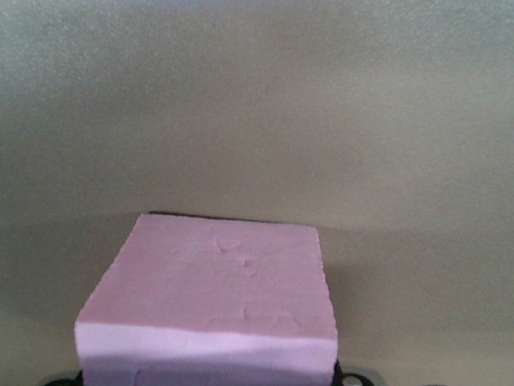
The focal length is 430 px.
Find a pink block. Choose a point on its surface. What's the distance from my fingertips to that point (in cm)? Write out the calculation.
Where the fingertips would meet: at (218, 338), depth ≈ 16.4 cm
Pink block: at (207, 346), depth ≈ 9.7 cm
Forward = object depth − fingertip depth = 9.7 − 16.4 = -6.7 cm
Right of the fingertips ≈ 0.2 cm
Down from the fingertips ≈ -2.3 cm
Straight-line distance = √(forward² + right² + down²) = √((-6.7)² + 0.2² + (-2.3)²) = 7.1 cm
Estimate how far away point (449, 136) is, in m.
0.14
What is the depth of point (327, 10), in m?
0.12
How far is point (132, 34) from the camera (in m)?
0.13
